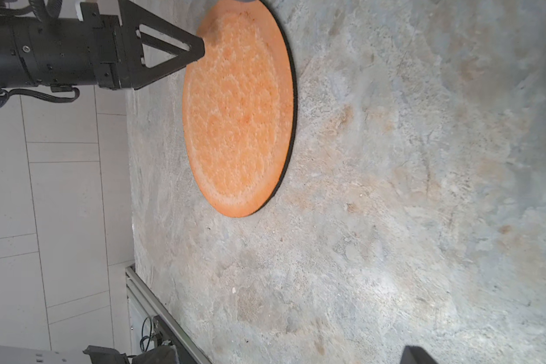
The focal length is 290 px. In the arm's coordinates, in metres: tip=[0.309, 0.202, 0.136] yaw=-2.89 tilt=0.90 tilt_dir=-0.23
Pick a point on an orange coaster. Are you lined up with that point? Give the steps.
Orange coaster: at (237, 83)
Spot straight below the gripper: (442, 267)
Gap right in the image ≈ -0.206 m
Gap up in the image ≈ 0.134 m
Image right, in the arm's axes = (cos(yaw), sin(yaw)) = (cos(-2.89), sin(-2.89)) = (-0.969, -0.249)
Image up, in the arm's axes = (-sin(yaw), cos(yaw)) = (0.249, -0.969)
Move = gap right × image right + gap up × image up = -0.206 × (-0.969, -0.249) + 0.134 × (0.249, -0.969) = (0.233, -0.079) m
Goal = tip + move = (0.309, 0.202) + (0.233, -0.079) = (0.542, 0.123) m
Distance to move = √(0.233² + (-0.079)²) = 0.246 m
Lined up (within 0.02 m)? 0.246 ≥ 0.02, so no
